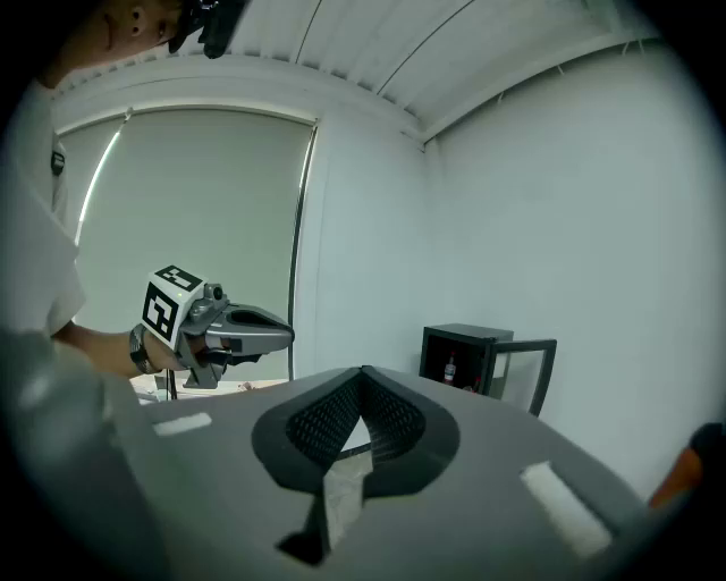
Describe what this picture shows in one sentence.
A fisheye view over a grey gripper shows a person holding a similar handheld device with black-and-white markers, in a white room with a small open black fridge-like cabinet holding a bottle.
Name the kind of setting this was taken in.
A plain indoor room
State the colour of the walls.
White
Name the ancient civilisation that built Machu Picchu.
Machu Picchu was built by the Inca civilisation.
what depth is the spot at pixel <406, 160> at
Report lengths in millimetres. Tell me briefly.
Close to 1153 mm.
